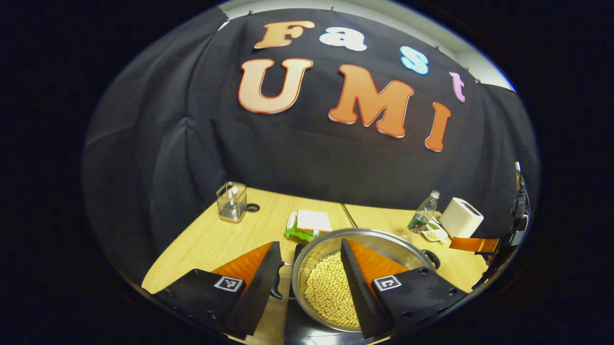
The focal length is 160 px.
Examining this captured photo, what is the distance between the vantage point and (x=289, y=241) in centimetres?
36.3

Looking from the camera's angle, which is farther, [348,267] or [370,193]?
[370,193]

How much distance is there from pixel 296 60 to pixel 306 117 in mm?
284

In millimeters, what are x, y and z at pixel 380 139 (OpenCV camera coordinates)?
(301, -167, 561)

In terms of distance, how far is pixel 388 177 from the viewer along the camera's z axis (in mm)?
629

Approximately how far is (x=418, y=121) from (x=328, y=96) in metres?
0.427

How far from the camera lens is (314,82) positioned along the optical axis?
47.7 centimetres

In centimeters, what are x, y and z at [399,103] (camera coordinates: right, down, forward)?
(38.5, -34.3, 48.7)

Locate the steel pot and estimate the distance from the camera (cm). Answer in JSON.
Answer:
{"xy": [383, 242], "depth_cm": 25.0}

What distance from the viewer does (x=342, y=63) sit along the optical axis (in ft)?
1.429

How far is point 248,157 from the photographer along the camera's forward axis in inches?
24.25

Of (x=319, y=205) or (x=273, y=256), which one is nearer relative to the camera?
(x=273, y=256)

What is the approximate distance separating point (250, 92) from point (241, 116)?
0.397 ft

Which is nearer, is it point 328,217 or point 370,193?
point 328,217

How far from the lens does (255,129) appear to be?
1.867 feet

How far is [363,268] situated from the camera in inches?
3.35

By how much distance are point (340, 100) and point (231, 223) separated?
593 mm

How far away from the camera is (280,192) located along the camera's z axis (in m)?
0.673
